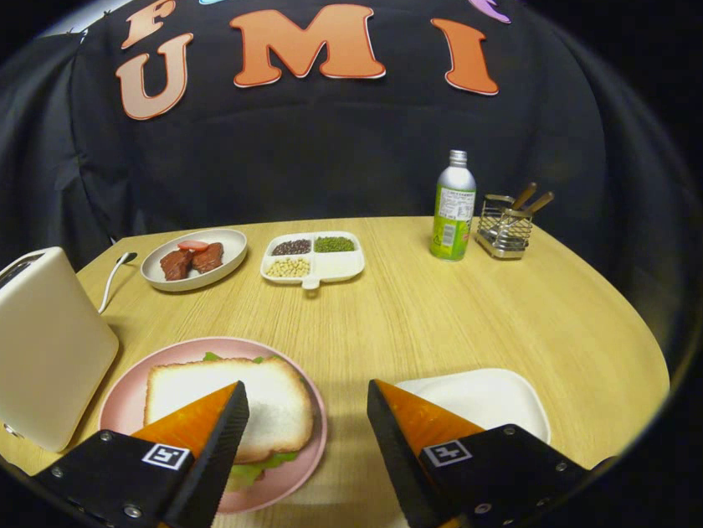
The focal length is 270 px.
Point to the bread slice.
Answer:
(259, 402)

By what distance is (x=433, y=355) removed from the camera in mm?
278

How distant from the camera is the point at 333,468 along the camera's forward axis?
0.157 m

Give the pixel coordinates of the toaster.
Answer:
(33, 348)

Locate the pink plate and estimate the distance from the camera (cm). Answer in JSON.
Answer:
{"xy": [125, 406], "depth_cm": 15.7}

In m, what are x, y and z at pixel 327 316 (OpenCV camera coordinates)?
(-0.029, 0.076, 0.342)

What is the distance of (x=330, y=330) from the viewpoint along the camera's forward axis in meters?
0.317

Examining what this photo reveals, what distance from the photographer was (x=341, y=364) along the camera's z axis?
0.885 ft

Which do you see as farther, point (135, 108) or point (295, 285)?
point (135, 108)

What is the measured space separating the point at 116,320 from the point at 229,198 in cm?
52.1

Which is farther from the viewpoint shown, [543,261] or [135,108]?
[135,108]

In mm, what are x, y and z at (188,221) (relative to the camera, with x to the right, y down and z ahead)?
(-509, -162, 753)

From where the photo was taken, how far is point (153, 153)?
615mm

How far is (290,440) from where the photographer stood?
15.0cm

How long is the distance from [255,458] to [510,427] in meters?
0.160

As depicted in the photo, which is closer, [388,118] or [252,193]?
[388,118]

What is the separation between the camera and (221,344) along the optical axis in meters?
0.245

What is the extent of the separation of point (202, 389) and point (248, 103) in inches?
28.20

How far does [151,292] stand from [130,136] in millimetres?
676

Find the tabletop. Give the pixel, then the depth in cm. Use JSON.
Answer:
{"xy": [434, 314], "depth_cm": 34.3}

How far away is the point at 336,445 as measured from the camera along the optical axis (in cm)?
18.0
